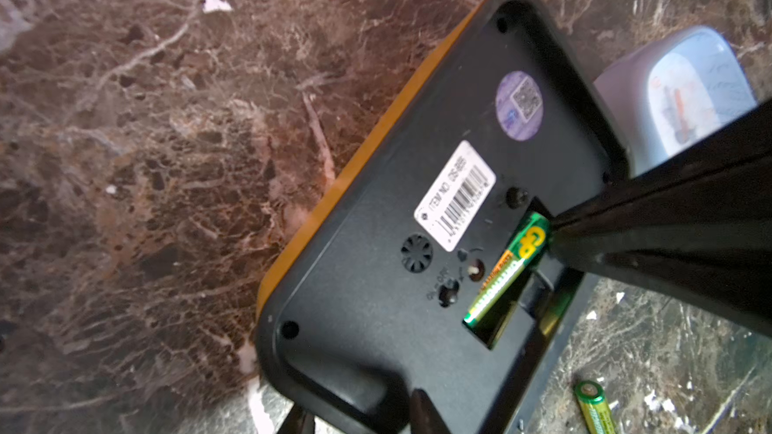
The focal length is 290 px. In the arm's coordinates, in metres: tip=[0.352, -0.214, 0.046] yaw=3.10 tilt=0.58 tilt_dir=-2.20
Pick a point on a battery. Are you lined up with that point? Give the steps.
Battery: at (590, 390)
Spot straight below the gripper: (359, 406)
Error right in the image ≈ 0.152 m
Error up in the image ≈ -0.032 m (measured in the arm's xy plane; from this camera angle, the point appears above the landing spot)
Image right, in the arm's axes = (cos(yaw), sin(yaw)) = (cos(3.10), sin(3.10)) = (-0.999, 0.042)
Image up, in the arm's axes = (-sin(yaw), cos(yaw)) = (-0.042, -0.999)
Move = error right × image right + error up × image up = 0.152 × (-0.999, 0.042) + (-0.032) × (-0.042, -0.999) = (-0.151, 0.038) m
New position = tip + move = (0.352, -0.214) + (-0.151, 0.038) = (0.201, -0.176) m
Distance to move = √((-0.151)² + 0.038²) = 0.156 m
Lined up (within 0.02 m)? 0.156 ≥ 0.02, so no
